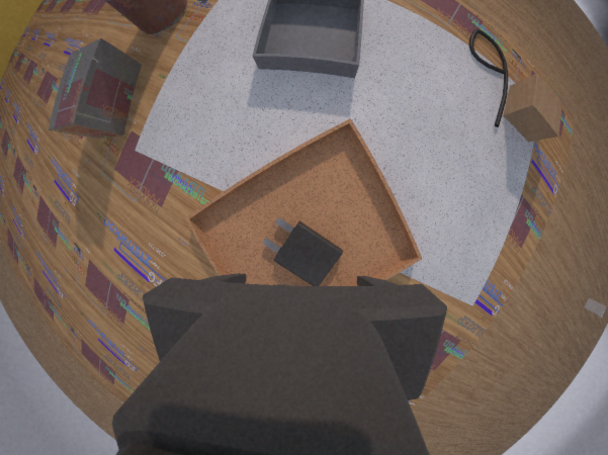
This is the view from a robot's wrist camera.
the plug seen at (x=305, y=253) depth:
8.2 inches
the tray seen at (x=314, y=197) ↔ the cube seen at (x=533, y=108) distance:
10.1 inches
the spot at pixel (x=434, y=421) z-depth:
51.7 inches
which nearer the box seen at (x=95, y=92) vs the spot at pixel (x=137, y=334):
the box seen at (x=95, y=92)
